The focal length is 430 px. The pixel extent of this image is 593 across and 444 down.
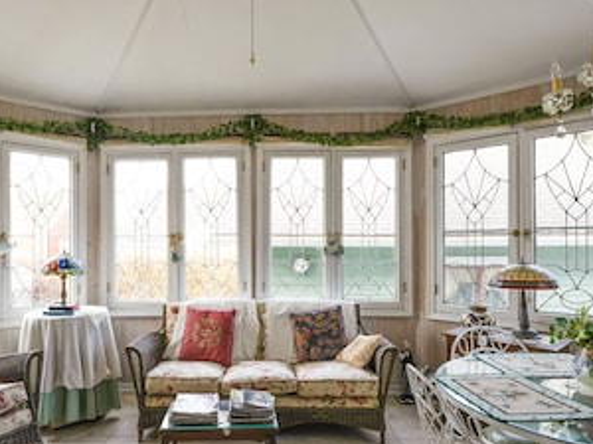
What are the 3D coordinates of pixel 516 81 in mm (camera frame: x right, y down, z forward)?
(1732, -1117, 3825)

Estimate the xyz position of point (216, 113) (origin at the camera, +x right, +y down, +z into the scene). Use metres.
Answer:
(-0.81, -1.02, 4.14)

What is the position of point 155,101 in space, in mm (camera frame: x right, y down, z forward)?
(-1348, -1100, 3935)

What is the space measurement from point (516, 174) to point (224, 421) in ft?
10.0

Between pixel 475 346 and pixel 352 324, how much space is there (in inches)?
37.1

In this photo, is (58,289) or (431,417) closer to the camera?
(431,417)

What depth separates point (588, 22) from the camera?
3.13 metres

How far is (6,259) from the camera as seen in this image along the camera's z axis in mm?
3420

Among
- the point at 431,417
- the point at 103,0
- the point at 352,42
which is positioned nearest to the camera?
the point at 431,417

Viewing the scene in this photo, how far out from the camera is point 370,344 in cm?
331

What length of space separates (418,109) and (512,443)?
2.97 m

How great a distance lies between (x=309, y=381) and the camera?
305 cm

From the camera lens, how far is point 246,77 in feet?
12.2

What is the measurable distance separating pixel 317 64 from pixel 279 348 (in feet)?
7.74

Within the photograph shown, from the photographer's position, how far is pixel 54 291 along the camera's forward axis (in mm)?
3704

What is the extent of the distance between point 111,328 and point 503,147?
12.2 ft

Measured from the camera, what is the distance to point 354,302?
12.9ft

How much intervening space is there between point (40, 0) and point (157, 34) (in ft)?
2.58

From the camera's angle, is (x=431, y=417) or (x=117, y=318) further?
(x=117, y=318)

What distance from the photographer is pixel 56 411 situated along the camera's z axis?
2982mm

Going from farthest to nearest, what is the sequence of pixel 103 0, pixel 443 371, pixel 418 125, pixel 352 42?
1. pixel 418 125
2. pixel 352 42
3. pixel 103 0
4. pixel 443 371

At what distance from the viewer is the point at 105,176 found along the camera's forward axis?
13.0 ft

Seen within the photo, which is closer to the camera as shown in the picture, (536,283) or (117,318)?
(536,283)
